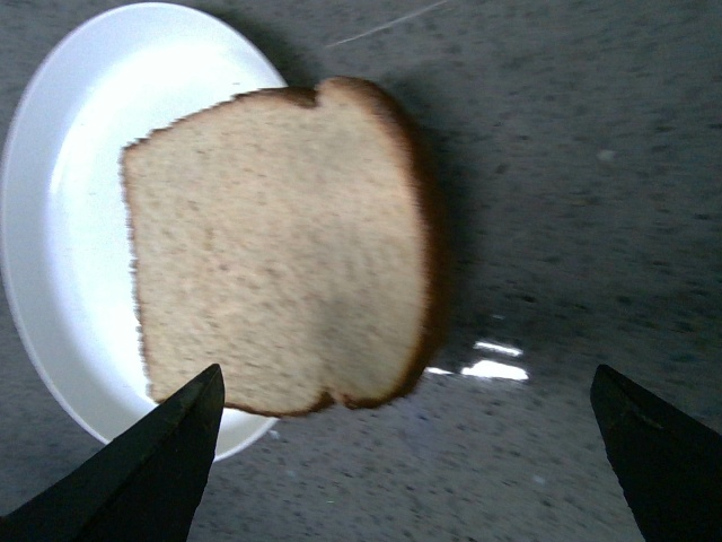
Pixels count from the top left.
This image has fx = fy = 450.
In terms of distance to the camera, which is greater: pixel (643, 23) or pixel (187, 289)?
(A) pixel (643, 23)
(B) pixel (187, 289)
(B) pixel (187, 289)
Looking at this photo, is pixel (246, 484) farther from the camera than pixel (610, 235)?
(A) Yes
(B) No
(A) Yes
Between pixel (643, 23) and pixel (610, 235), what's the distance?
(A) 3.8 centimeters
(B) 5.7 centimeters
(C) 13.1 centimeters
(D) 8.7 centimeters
(B) 5.7 centimeters
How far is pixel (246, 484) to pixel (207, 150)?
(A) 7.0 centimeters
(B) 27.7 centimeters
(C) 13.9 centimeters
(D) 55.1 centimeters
(C) 13.9 centimeters
